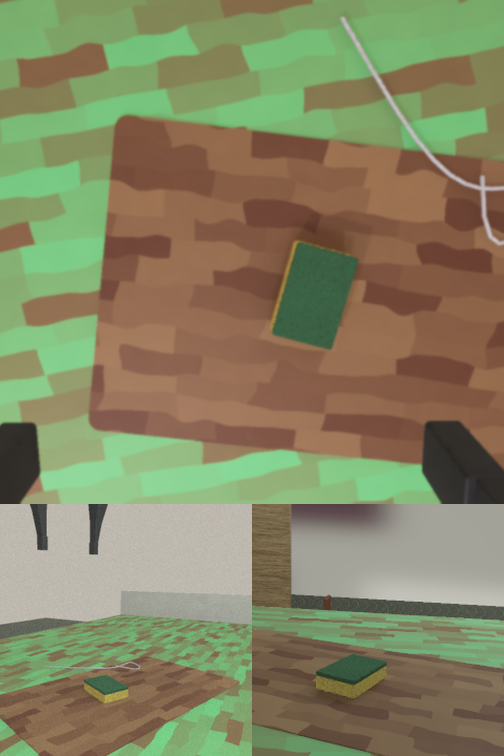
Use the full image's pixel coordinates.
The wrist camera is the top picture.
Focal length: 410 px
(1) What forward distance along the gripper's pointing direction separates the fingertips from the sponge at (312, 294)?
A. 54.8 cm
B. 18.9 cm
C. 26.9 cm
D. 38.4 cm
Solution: C. 26.9 cm
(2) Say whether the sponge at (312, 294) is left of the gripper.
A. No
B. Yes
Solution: A. No
